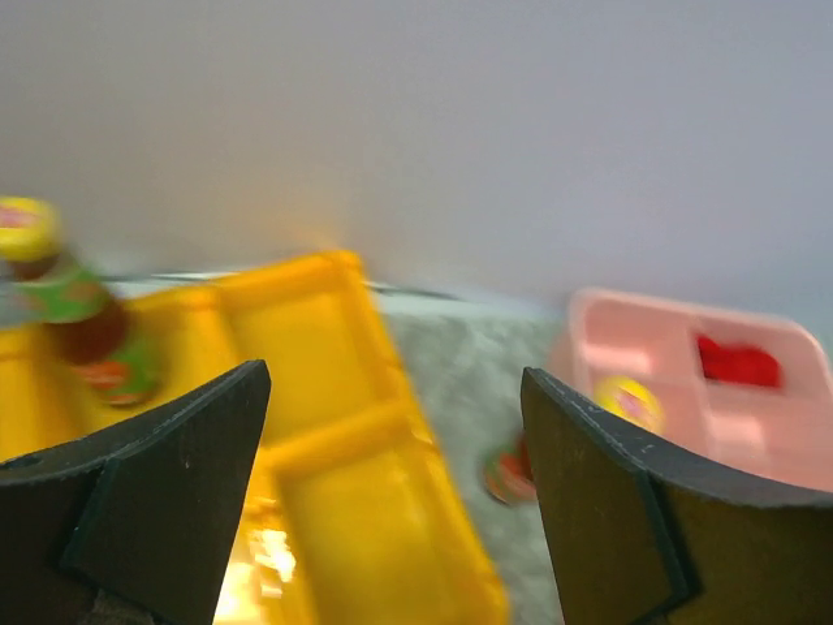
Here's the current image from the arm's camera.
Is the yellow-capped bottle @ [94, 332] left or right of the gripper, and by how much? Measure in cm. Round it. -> left 19
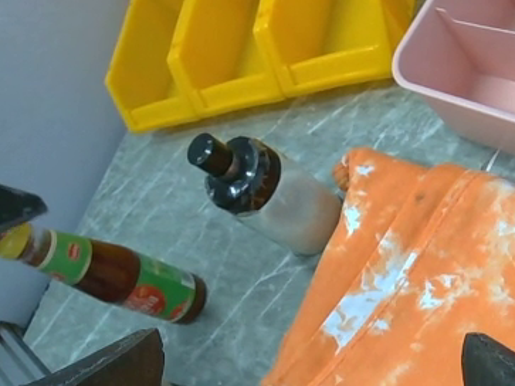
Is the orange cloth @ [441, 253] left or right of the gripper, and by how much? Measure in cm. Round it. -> right 8
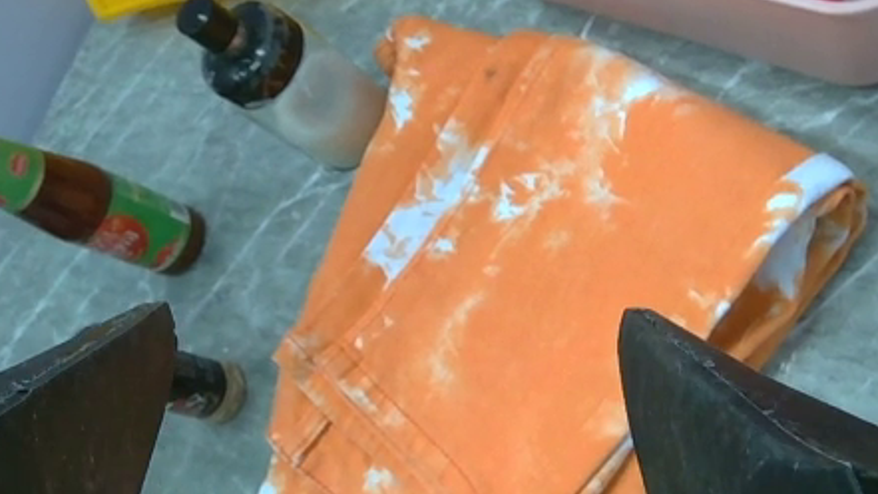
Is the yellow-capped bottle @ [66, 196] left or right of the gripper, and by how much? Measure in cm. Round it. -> left 21
